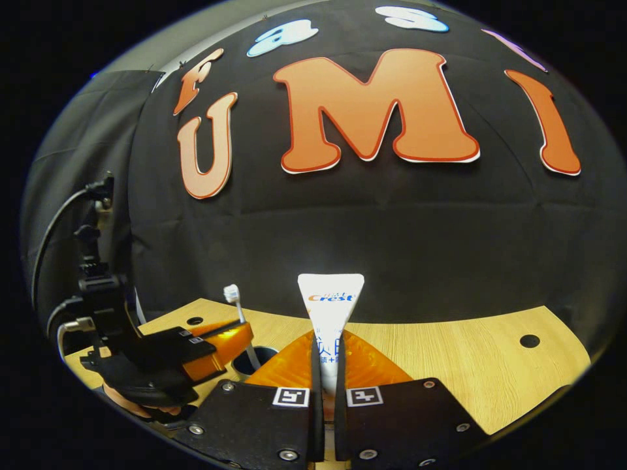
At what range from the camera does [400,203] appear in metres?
0.322

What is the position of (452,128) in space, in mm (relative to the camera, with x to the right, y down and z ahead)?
(221, -199, 240)

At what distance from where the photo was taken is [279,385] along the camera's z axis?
0.234 feet

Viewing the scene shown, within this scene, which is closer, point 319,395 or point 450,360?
point 319,395

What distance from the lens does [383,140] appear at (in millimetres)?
301

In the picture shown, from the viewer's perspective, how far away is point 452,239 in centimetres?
29.9

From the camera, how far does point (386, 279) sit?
14.61 inches

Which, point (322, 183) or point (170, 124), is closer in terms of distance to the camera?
point (322, 183)

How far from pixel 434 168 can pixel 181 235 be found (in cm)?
73.5

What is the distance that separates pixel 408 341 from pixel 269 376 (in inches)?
14.13

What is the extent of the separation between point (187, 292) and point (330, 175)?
69.3 cm

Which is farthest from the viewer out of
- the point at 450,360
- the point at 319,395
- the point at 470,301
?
the point at 470,301

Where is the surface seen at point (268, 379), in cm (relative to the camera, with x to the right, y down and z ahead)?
(-2.3, 7.8, 7.5)

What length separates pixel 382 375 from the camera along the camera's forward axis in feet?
0.249

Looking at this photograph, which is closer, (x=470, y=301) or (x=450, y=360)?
(x=450, y=360)

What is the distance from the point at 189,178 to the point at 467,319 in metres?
0.845

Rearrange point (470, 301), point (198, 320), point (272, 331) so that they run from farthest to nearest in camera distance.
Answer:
point (198, 320) > point (272, 331) > point (470, 301)

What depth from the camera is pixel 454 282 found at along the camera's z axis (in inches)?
12.48

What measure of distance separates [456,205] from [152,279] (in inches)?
37.69

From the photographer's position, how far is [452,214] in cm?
28.9

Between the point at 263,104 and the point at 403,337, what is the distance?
0.639 meters

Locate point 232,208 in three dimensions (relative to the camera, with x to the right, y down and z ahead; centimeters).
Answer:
(-19.5, -7.3, 47.7)

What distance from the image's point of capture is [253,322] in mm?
488
